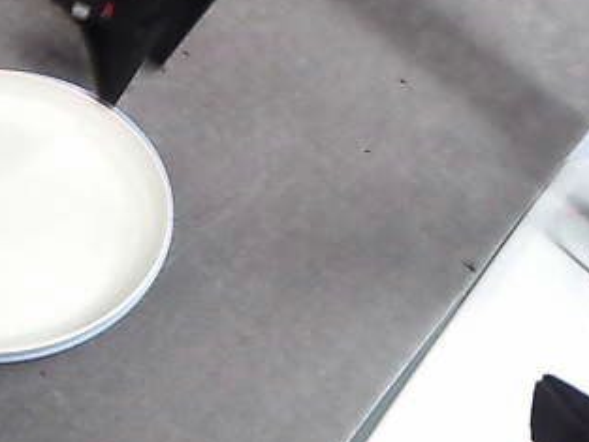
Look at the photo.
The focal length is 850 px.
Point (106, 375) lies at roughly 46 cm from the camera.
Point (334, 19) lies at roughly 67 cm from the camera.
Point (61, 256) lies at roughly 49 cm from the camera.
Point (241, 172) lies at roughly 56 cm from the camera.
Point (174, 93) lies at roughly 59 cm from the camera.
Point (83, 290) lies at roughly 48 cm from the camera.
